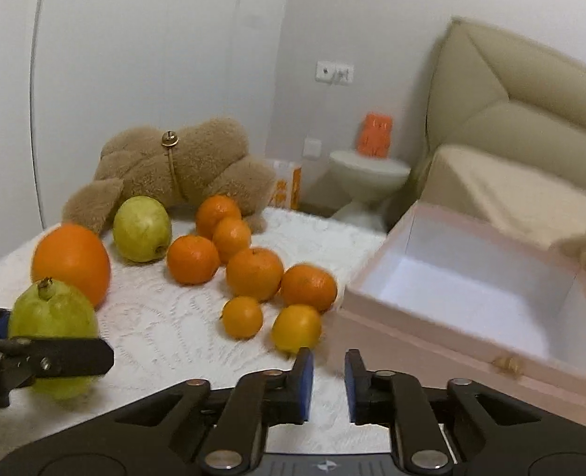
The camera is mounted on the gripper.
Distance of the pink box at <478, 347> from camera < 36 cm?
Yes
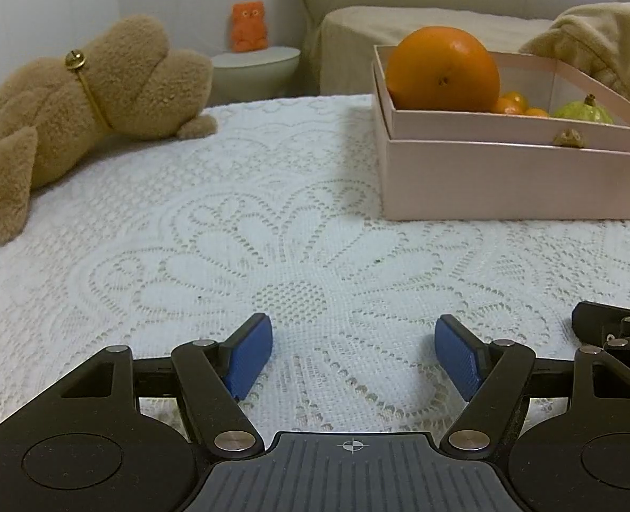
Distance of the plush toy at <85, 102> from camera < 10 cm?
No
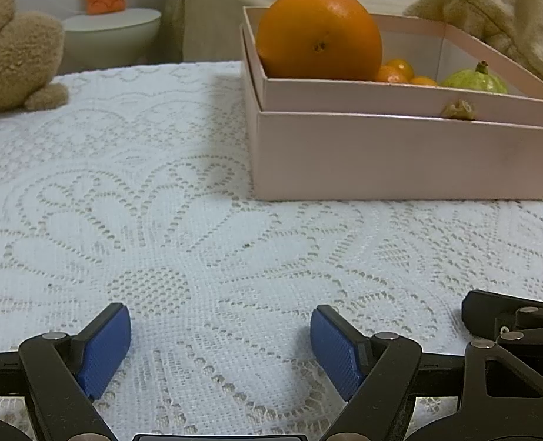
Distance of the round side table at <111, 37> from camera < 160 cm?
Yes
